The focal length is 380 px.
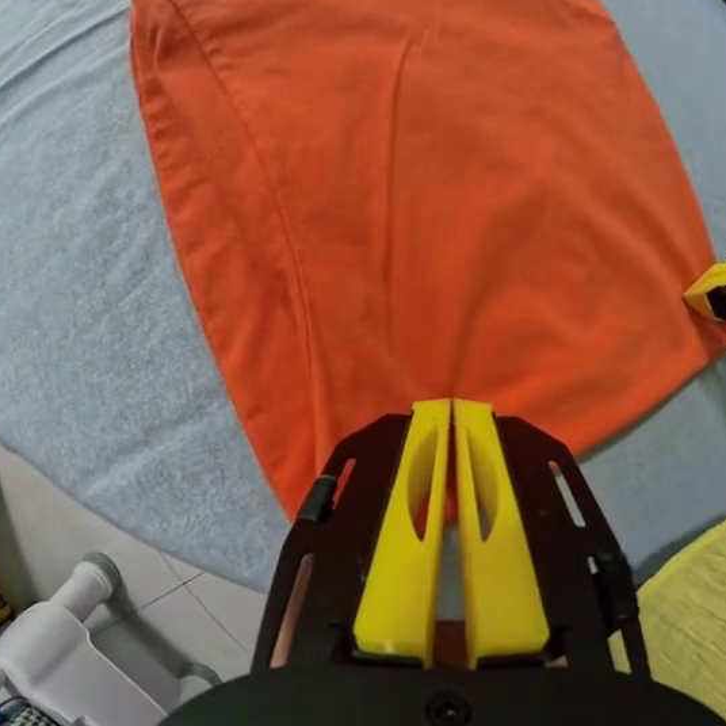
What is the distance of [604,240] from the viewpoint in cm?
21.7

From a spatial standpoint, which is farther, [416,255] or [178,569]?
[178,569]

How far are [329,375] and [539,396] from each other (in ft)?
0.393

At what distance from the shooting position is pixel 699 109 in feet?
0.841

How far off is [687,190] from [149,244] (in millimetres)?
404

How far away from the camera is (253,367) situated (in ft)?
0.633

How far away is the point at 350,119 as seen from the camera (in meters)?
0.196

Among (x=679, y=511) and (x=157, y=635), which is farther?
(x=157, y=635)

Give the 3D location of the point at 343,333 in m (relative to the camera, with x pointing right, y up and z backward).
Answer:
(-0.010, 0.014, -0.186)

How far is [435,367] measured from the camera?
0.201 m

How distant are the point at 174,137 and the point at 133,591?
1.501 m

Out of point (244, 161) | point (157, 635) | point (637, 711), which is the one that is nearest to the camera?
point (637, 711)

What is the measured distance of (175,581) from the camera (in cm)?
113.7

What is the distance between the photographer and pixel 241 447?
0.666 feet

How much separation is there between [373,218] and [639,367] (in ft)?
0.650

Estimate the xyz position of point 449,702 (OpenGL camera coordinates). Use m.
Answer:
(0.010, -0.049, -0.041)

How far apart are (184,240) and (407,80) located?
0.158 meters

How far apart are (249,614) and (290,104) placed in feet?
4.734

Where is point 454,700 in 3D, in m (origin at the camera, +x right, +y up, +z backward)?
(0.011, -0.049, -0.040)

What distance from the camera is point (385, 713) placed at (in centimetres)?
4.0

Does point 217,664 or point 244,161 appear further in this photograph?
point 217,664

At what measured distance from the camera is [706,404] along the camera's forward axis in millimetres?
242

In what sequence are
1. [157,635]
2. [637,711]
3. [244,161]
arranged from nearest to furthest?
[637,711] → [244,161] → [157,635]
